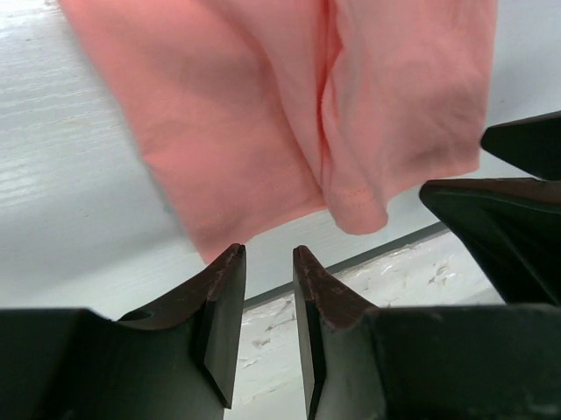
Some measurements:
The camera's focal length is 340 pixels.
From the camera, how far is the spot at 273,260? 20.8 cm
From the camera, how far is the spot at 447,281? 28.3 cm
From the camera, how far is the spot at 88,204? 15.4 cm
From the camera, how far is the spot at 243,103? 15.5 cm
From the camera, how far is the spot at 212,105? 15.1 cm
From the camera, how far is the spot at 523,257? 13.1 cm
